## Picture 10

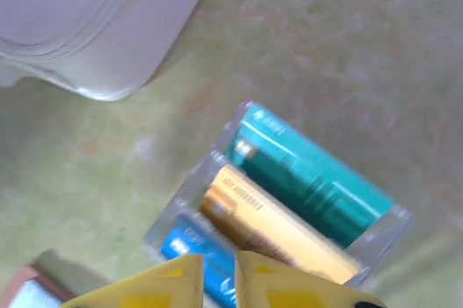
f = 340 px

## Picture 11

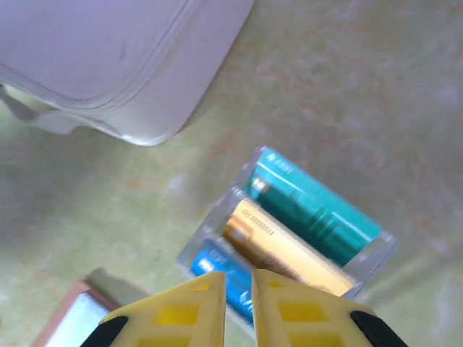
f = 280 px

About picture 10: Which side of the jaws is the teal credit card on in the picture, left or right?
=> right
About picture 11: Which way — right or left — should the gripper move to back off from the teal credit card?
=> left
